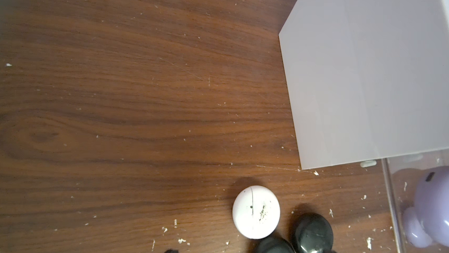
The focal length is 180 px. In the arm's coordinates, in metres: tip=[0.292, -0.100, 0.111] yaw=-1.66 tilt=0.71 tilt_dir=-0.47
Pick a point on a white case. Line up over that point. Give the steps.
White case: pixel (256, 212)
Going straight down, the gripper lands at: (220, 219)
Gap right in the image ≈ 0.031 m
Gap up in the image ≈ 0.008 m
Image right, in the arm's axes = (cos(yaw), sin(yaw)) = (cos(-1.66), sin(-1.66)) = (-0.089, -0.996)
Image up, in the arm's axes = (-sin(yaw), cos(yaw)) = (0.996, -0.089)
Move = gap right * image right + gap up * image up = 0.031 * (-0.089, -0.996) + 0.008 * (0.996, -0.089) = (0.005, -0.032) m
New position = tip + move = (0.292, -0.100) + (0.005, -0.032) = (0.297, -0.132) m
Length of the move = sqrt(0.005^2 + (-0.032)^2) = 0.032 m
Already lined up (within 0.02 m)? 0.032 >= 0.02, so no
